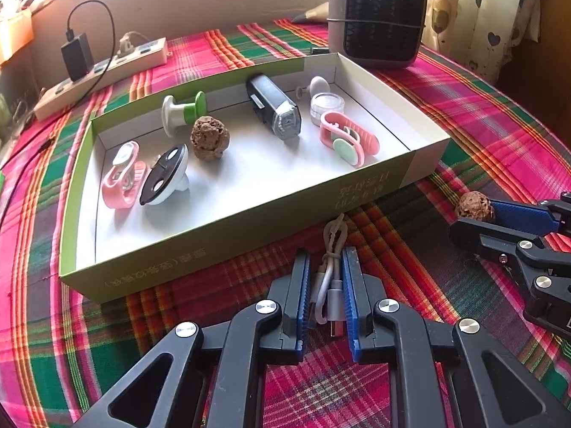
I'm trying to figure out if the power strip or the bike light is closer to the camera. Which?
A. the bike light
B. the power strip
A
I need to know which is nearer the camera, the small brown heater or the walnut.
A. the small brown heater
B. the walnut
B
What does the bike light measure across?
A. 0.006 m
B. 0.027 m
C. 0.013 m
B
